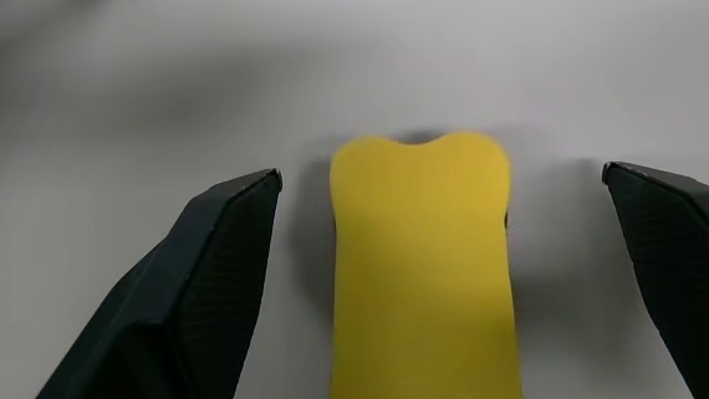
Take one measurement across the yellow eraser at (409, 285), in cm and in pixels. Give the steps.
True size ≈ 3.1 cm
Endpoints: (333, 285), (511, 285)
Apparent size = 511 - 333 = 178 px
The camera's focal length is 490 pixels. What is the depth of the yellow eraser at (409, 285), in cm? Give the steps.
Depth = focal length * true size / apparent size = 490 * 3.1 / 178 = 8.5 cm
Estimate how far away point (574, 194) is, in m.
0.11
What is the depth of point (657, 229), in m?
0.08
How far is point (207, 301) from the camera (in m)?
0.07
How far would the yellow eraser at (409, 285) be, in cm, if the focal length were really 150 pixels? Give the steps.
Depth = focal length * true size / apparent size = 150 * 3.1 / 178 = 2.6 cm
